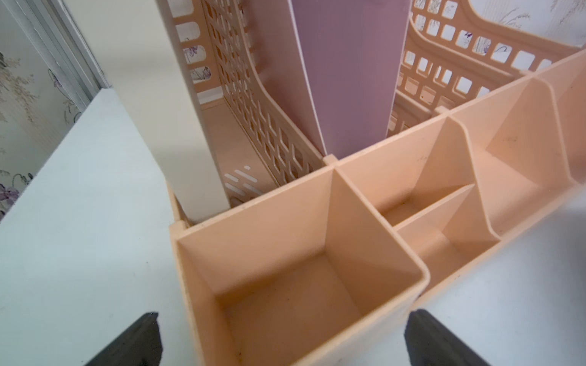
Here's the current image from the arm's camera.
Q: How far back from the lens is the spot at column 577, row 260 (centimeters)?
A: 19.0
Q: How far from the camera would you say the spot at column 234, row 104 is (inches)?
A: 11.9
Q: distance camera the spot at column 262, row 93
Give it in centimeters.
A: 19.1
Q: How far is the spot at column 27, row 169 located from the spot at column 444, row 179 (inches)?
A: 18.1
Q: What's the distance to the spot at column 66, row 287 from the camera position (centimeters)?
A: 19.3
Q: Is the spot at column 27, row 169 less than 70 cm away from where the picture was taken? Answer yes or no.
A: Yes
